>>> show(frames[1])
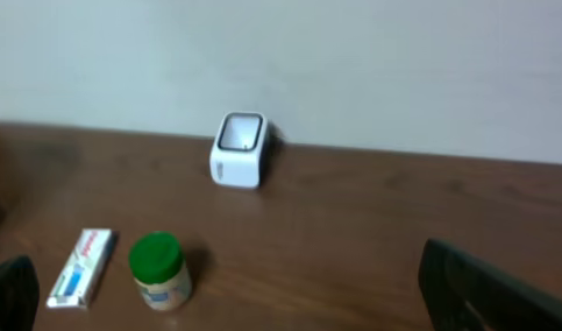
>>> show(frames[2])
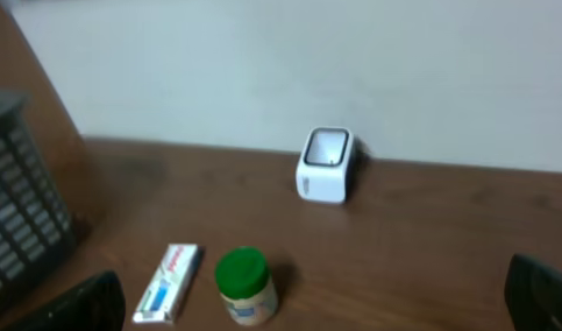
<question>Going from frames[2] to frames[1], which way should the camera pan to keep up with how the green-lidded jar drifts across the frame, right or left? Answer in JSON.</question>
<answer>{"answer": "left"}</answer>
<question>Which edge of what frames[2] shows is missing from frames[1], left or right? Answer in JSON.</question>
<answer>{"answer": "left"}</answer>
